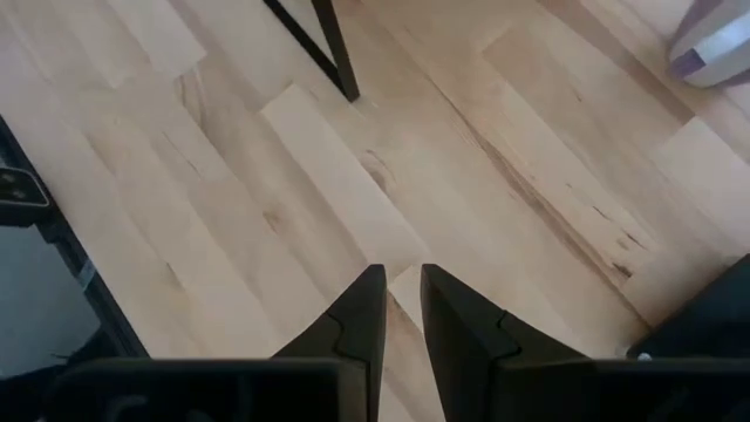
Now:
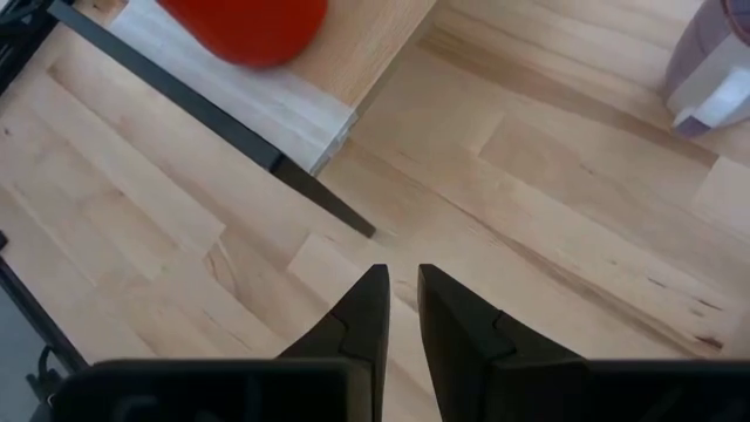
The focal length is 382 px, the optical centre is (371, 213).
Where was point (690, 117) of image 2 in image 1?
[691, 50]
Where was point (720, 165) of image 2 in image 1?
[692, 125]
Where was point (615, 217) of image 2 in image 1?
[585, 145]
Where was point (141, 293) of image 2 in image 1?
[98, 97]
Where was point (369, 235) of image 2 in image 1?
[352, 99]
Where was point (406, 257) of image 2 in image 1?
[381, 131]
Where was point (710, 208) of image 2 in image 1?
[668, 159]
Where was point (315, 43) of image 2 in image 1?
out of view
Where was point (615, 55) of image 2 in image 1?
out of view
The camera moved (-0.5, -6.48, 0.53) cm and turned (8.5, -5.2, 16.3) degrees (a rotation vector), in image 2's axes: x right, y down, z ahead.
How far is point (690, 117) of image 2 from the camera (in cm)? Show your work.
Same point in image 1: (691, 50)
Lens distortion: small
Without the rotation = (691, 50) rotated by (-8.5, 5.2, -16.3) degrees = (676, 17)
Parallax in y = 17 - 117 = -100 px
Pixels from centre = 17 - 213 = -196 px
Depth = (focal length · move down - pixels from centre · move ahead) / parallax = (382 · (-6.48) - (-196) · 0.53) / (-100) = (-2475.36 - (-103.88)) / (-100) = -2371.48 / (-100) = 23.7 cm
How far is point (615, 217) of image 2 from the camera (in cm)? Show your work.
Same point in image 1: (585, 145)
Lens distortion: small
Without the rotation = (585, 145) rotated by (-8.5, 5.2, -16.3) degrees = (605, 136)
Parallax in y = 136 - 217 = -81 px
Pixels from centre = 136 - 213 = -77 px
Depth = (focal length · move down - pixels from centre · move ahead) / parallax = (382 · (-6.48) - (-77) · 0.53) / (-81) = (-2475.36 - (-40.81)) / (-81) = -2434.55 / (-81) = 30.1 cm
